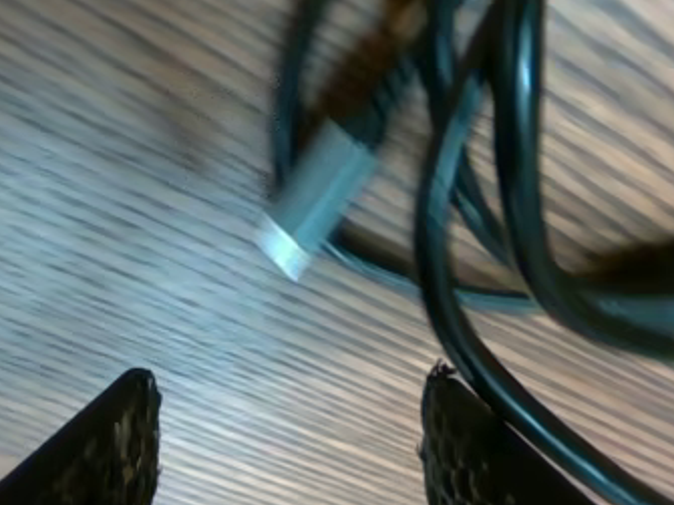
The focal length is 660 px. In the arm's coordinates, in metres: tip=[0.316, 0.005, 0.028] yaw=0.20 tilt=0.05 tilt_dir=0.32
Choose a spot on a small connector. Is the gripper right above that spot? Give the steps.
Small connector: at (330, 176)
Spot straight below the gripper: (286, 261)
Error right in the picture ≈ 0.007 m
Error up in the picture ≈ 0.023 m
Picture right, in the arm's axes = (cos(yaw), sin(yaw)) = (cos(0.20), sin(0.20)) = (0.980, 0.199)
Picture up, in the arm's axes = (-sin(yaw), cos(yaw)) = (-0.199, 0.980)
Move = error right * picture right + error up * picture up = 0.007 * (0.980, 0.199) + 0.023 * (-0.199, 0.980) = (0.002, 0.024) m
New position = tip + move = (0.316, 0.005) + (0.002, 0.024) = (0.318, 0.029) m
Length of the move = sqrt(0.002^2 + 0.024^2) = 0.024 m
Lined up (within 0.02 m)? 0.024 >= 0.02, so no
